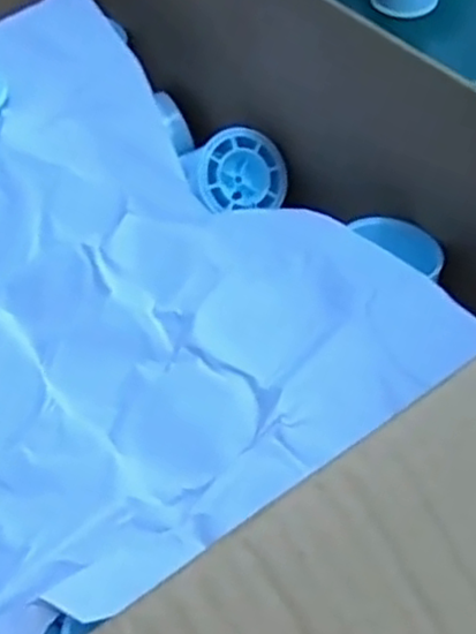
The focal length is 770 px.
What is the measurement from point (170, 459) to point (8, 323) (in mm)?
116

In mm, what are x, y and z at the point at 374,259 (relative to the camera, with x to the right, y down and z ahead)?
(63, -26, 354)

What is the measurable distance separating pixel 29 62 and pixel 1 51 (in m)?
0.017

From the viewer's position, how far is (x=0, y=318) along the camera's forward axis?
1.228 feet

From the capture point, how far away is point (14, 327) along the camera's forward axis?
0.370 metres

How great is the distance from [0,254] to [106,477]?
14.8 cm

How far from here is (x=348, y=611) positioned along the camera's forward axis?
0.640ft

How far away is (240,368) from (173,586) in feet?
0.481

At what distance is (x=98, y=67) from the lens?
1.559ft

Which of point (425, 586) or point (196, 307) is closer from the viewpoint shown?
point (425, 586)

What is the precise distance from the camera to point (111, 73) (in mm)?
473

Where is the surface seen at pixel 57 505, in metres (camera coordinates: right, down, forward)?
(-0.069, 0.072, 0.294)

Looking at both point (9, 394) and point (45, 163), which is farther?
point (45, 163)

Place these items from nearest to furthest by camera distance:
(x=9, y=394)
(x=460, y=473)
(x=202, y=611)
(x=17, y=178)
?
(x=202, y=611)
(x=460, y=473)
(x=9, y=394)
(x=17, y=178)

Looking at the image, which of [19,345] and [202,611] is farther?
[19,345]

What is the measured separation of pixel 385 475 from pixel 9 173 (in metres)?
0.287

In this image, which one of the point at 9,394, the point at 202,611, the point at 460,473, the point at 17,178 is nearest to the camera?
the point at 202,611

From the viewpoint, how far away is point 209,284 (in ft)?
1.161

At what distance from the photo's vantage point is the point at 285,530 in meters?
0.195

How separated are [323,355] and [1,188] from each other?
19.8cm

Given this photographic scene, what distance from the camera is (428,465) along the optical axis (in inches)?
8.22

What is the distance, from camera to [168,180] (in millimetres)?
428

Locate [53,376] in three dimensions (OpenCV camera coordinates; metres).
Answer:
(-0.082, 0.027, 0.346)
